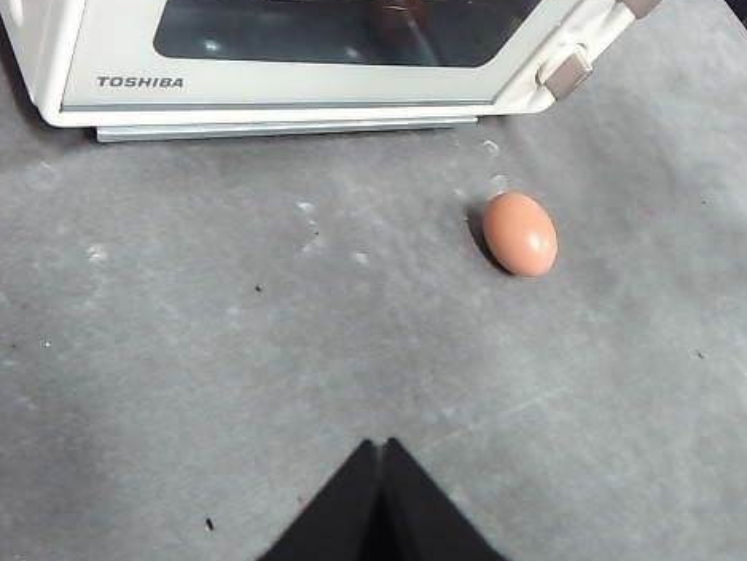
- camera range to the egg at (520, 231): 47 cm.
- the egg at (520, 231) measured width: 5 cm.
